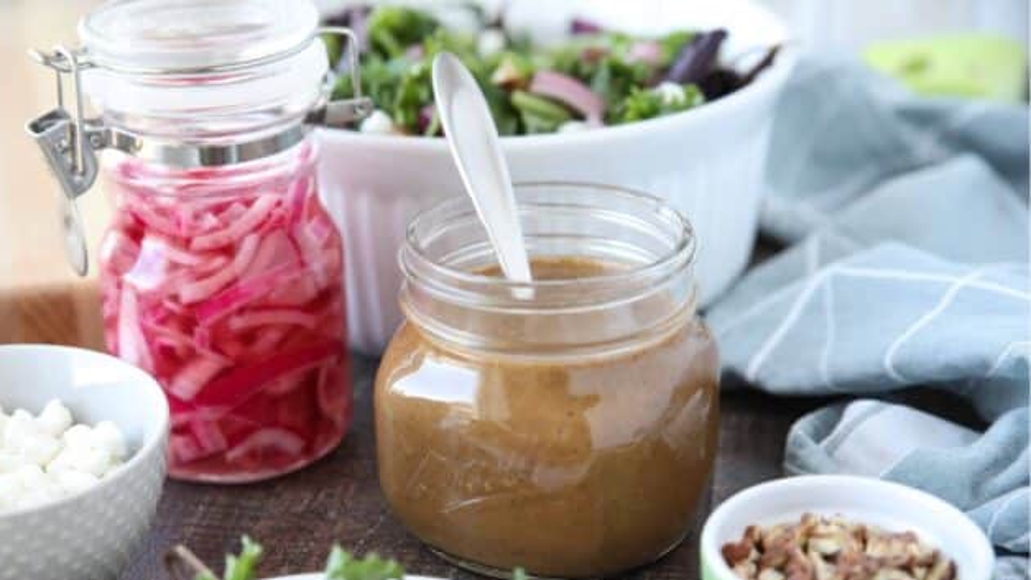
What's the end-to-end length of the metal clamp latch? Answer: 9.1 cm
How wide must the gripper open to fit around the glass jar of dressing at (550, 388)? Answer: 8.8 cm
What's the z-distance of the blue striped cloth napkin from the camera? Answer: 76.0 cm
